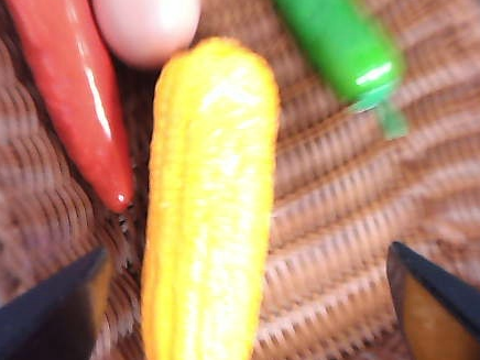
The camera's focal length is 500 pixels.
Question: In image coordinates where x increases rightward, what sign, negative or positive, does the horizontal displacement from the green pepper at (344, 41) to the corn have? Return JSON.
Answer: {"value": "negative"}

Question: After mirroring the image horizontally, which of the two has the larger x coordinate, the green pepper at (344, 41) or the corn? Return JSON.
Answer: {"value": "the corn"}

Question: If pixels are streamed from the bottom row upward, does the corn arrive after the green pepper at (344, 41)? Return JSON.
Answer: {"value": "no"}

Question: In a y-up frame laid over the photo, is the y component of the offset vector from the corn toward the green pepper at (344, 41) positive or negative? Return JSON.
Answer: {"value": "positive"}

